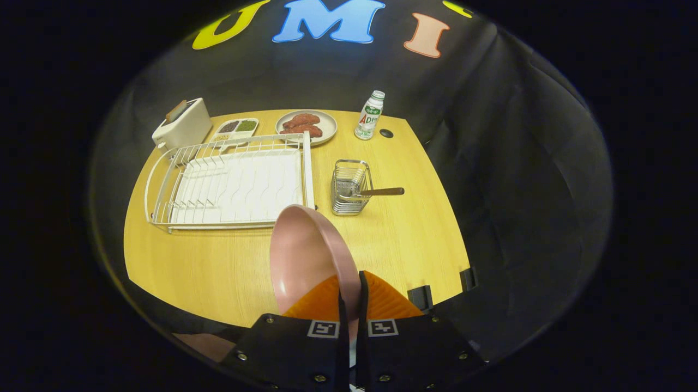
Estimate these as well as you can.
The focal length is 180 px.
Out of the white bottle at [369, 115] and the spoon at [379, 191], the one further from the camera is the white bottle.
The segment joining the pink plate at [303, 256] and the small divided tray at [235, 129] has a length of 0.555 m.
In camera coordinates, the small divided tray at [235, 129] has a depth of 0.459 m.
Point [491, 257] has a depth from the camera of 0.555 m.
The distance from the camera to the wooden table at [207, 261] is 0.267 m.
Between the small metal basket at [350, 188] and the pink plate at [303, 256], the one that comes first in depth is the pink plate.
Along the camera's viewing axis, point [311, 200] is 0.303 m out.
The camera is separated from point [423, 95] by 0.618 m.
